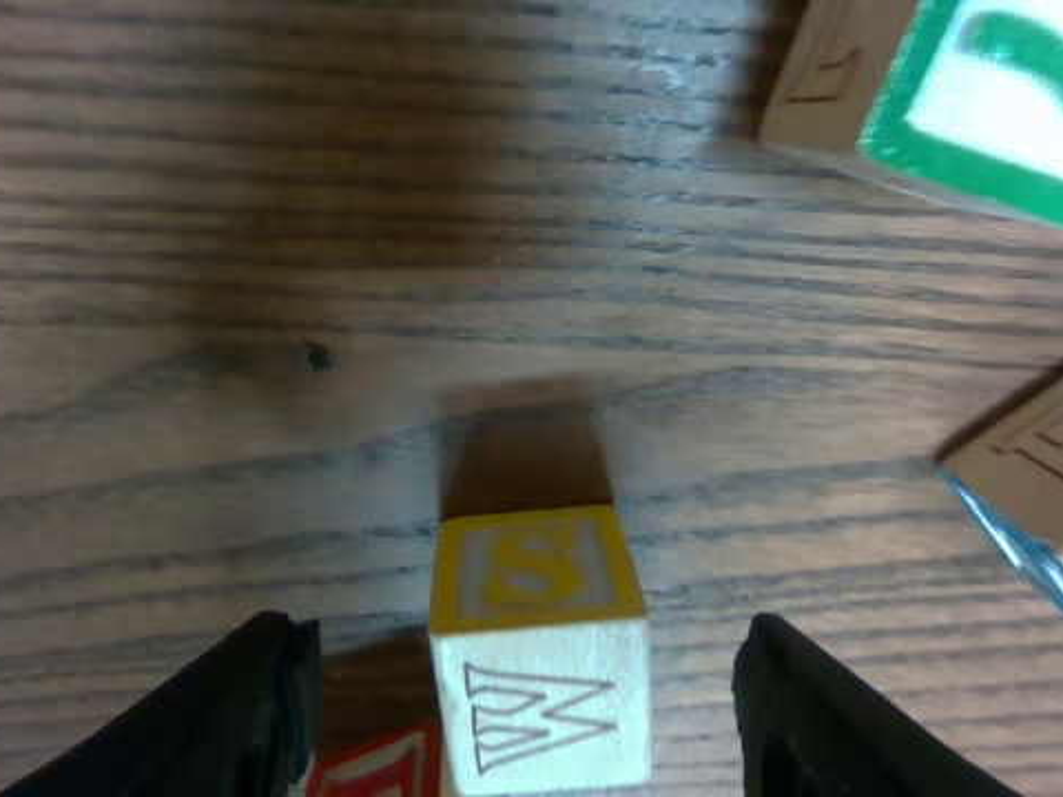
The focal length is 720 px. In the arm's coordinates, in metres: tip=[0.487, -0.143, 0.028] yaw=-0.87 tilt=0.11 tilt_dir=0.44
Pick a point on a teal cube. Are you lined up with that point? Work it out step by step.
Teal cube: at (991, 102)
Spot straight below the gripper: (496, 651)
Error right in the picture ≈ 0.050 m
Error up in the picture ≈ 0.068 m
Picture right, in the arm's axes = (cos(yaw), sin(yaw)) = (cos(-0.87), sin(-0.87)) = (0.645, -0.764)
Picture up, in the arm's axes = (-sin(yaw), cos(yaw)) = (0.764, 0.645)
Move = error right × picture right + error up × picture up = 0.050 × (0.645, -0.764) + 0.068 × (0.764, 0.645) = (0.084, 0.006) m
Target = tip + move = (0.487, -0.143) + (0.084, 0.006) = (0.571, -0.137) m
Length of the move = √(0.084² + 0.006²) = 0.084 m
Lined up (within 0.02 m)? 0.084 ≥ 0.02, so no
